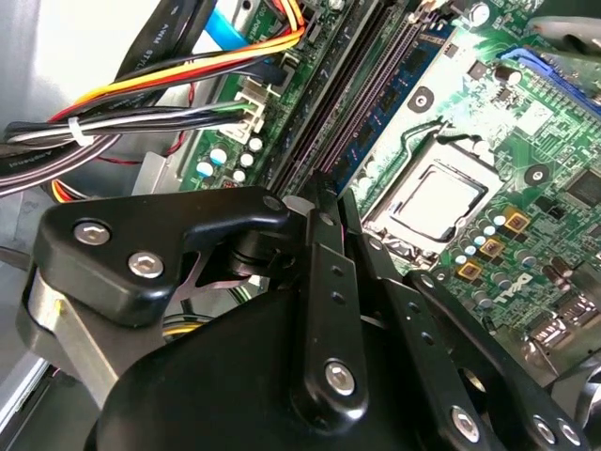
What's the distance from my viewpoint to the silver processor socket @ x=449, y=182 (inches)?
Somewhere near 7.2 inches.
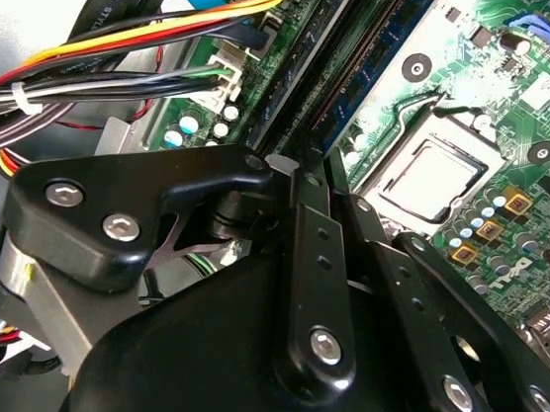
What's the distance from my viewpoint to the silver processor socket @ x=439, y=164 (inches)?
Somewhere near 6.9 inches.
